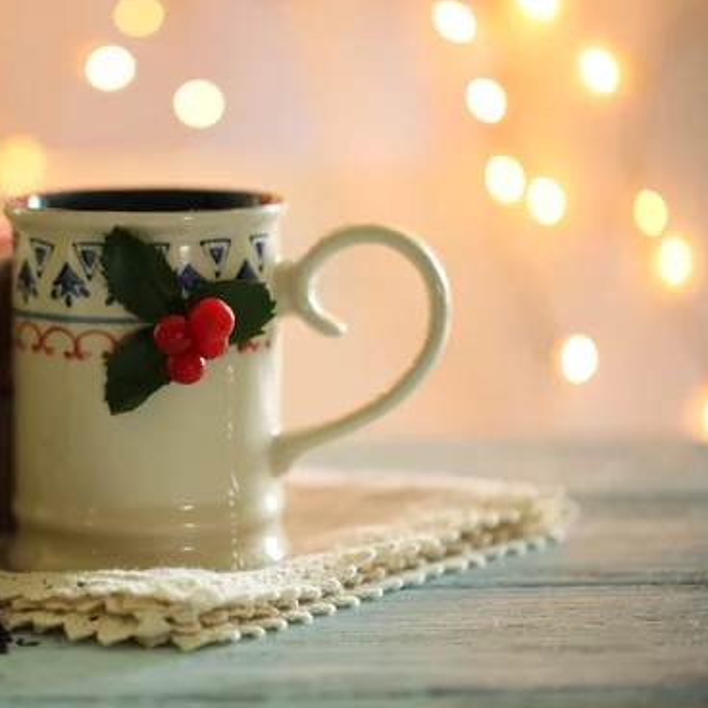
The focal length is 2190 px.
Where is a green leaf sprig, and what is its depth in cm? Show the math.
Position in the image: (158, 303)
Opposite edges: (106, 362), (260, 281)
Size in the image = √((260 − 106)² + (362 − 281)²) = 174 px
Actual size ≈ 5.0 cm
Depth = focal length × actual size ÷ size in the image = 2190 × 5.0 ÷ 174 = 62.9 cm
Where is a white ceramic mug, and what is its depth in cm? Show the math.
Position in the image: (179, 431)
Opposite edges: (64, 566), (272, 197)
Size in the image = √((272 − 64)² + (566 − 197)²) = 424 px
Actual size ≈ 12.6 cm
Depth = focal length × actual size ÷ size in the image = 2190 × 12.6 ÷ 424 = 65.1 cm
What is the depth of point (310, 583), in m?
0.633
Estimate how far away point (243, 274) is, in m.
0.647
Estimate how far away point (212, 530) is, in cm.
65.2
